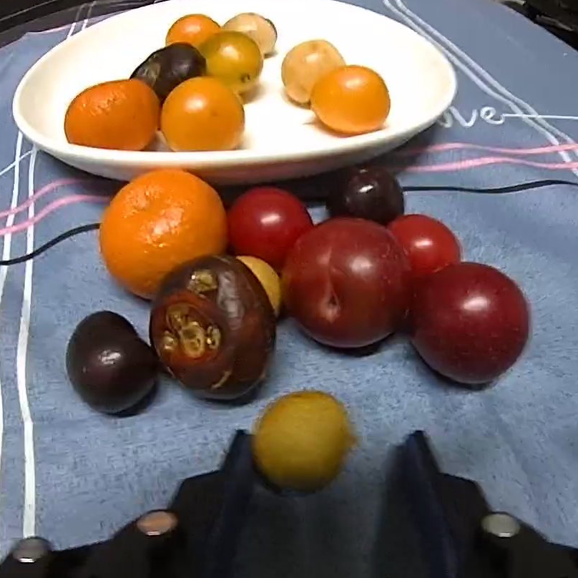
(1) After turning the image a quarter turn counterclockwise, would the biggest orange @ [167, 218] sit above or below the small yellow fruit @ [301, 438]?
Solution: Below.
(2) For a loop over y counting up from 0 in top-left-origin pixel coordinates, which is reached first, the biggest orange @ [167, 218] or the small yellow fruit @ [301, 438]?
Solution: The biggest orange.
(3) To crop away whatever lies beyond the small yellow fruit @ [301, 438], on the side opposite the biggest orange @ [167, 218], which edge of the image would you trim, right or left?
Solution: Right.
